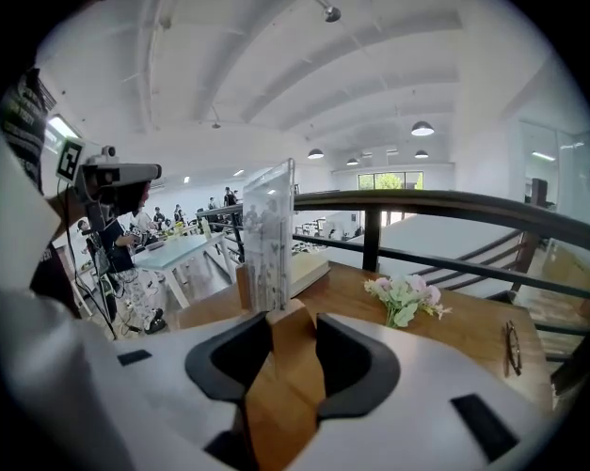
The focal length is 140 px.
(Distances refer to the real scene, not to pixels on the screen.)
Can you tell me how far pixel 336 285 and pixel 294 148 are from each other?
5.63 meters

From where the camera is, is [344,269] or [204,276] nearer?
[344,269]

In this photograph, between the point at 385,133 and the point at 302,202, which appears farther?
the point at 385,133

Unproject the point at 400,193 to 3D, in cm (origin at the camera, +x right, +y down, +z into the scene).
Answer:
(34.1, -14.1, 39.2)

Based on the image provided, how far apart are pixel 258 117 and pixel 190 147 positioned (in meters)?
2.21

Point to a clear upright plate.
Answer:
(269, 232)

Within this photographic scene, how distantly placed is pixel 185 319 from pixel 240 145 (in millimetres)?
4934

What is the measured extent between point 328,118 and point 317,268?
5.21 meters

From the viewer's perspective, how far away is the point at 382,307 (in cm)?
31.3

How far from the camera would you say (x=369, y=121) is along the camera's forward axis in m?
3.70

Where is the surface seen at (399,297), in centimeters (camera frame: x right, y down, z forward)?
(24.9, 14.6, 27.6)

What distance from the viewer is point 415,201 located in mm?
358

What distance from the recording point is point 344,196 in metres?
0.53

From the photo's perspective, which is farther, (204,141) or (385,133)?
(385,133)

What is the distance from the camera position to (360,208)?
19.91 inches

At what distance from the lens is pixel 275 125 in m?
4.17

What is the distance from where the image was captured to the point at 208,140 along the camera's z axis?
133.10 inches

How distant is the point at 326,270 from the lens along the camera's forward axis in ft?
1.70
